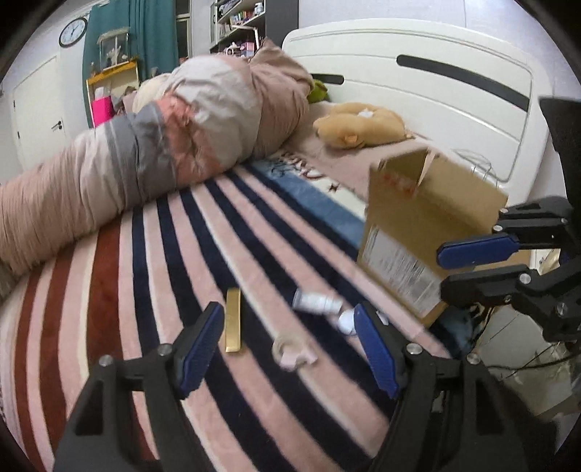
Find a gold bar. Give the pixel, then the depth in inches.
(232, 320), 10.0 inches

Point to a striped blanket, then give the depth in inches.
(146, 260), 13.6 inches

which one is more distant the surface at (311, 70) or the surface at (399, 109)
Use a full sentence.
Of the pair the surface at (311, 70) and the surface at (399, 109), the one farther out is the surface at (311, 70).

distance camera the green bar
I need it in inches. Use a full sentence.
There isn't a green bar in this view.

Which one is closer up, the cardboard box or the surface at (330, 284)? Use a full sentence.
Comparing how far the cardboard box and the surface at (330, 284) are from the camera, the nearer is the cardboard box.

